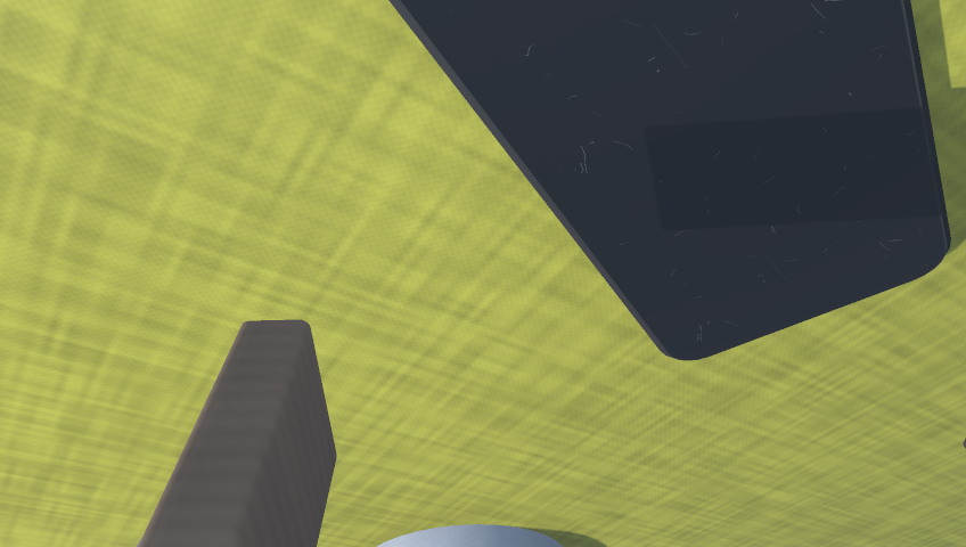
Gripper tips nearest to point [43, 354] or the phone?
The phone.
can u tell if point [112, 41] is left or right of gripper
Left.
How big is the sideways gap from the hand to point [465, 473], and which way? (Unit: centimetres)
Left by 2.8cm.
